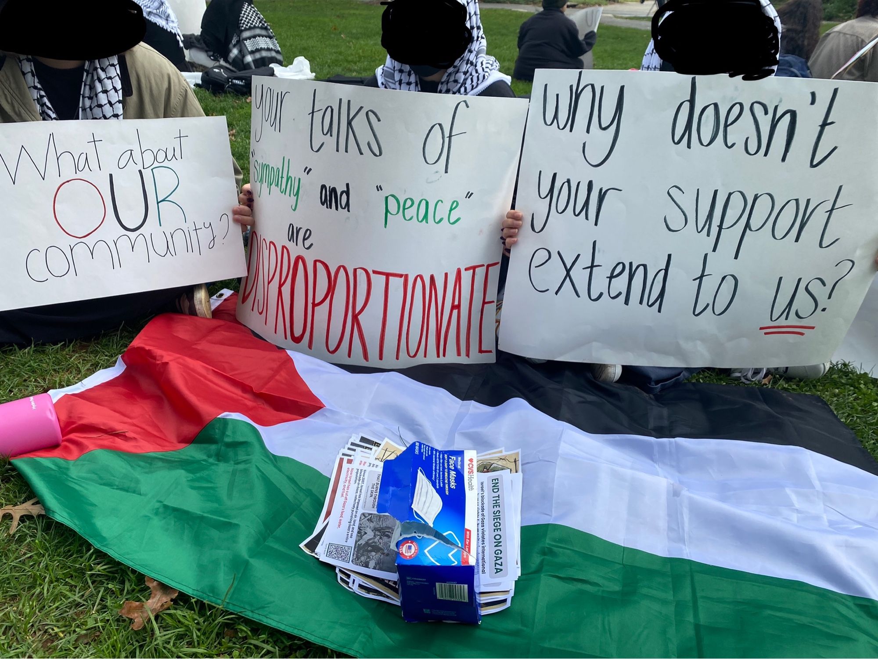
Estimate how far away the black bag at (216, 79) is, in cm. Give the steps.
Edges: (221, 65), (210, 92)
Physical size ≈ 27.9 cm
Size in pixels = √((221 - 210)² + (92 - 65)²) = 29 px
Focal length ≈ 660 px
Distance = focal length × physical size / size in pixels = 660 × 27.9 / 29 = 635.0 cm
